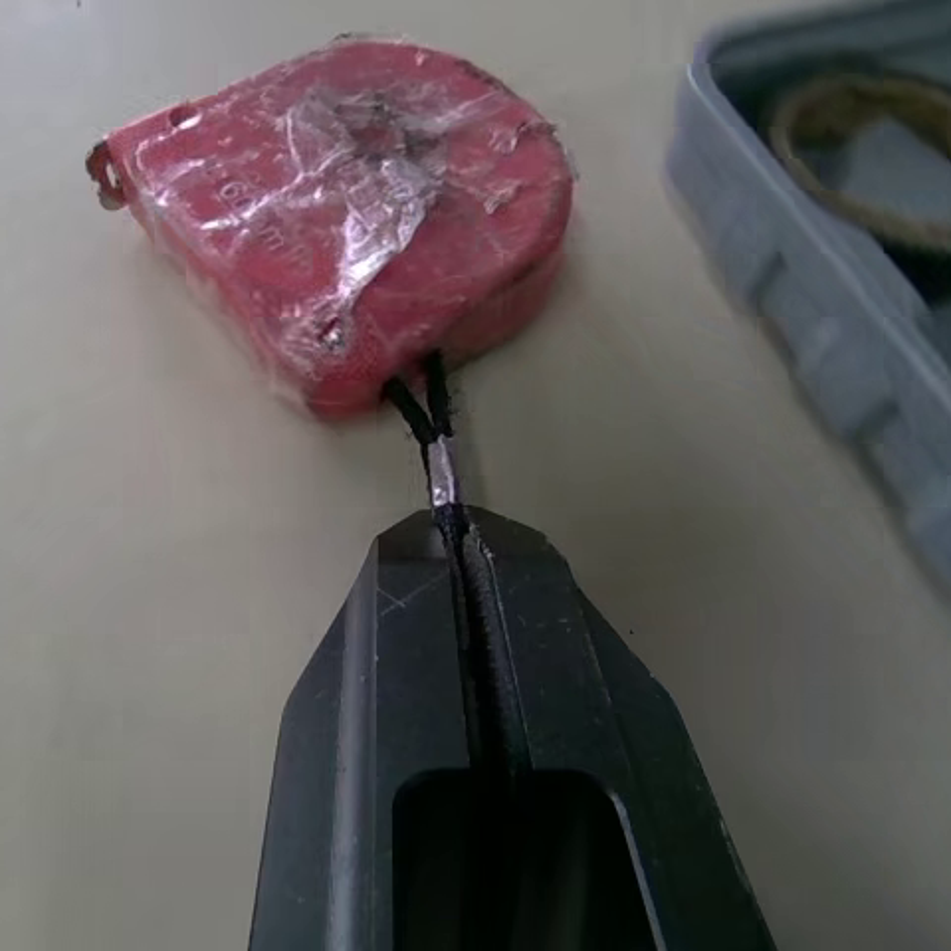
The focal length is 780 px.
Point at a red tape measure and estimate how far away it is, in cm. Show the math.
Position in the image: (337, 211)
Edges: (203, 292), (539, 113)
Apparent span = sqrt((539 - 203)^2 + (292 - 113)^2) = 381 px
Physical span ≈ 5.7 cm
Distance from the camera = focal length * physical span / apparent span = 780 * 5.7 / 381 = 11.7 cm
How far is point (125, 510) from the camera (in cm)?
10.1
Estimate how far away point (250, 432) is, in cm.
10.5
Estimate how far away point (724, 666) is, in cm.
8.9
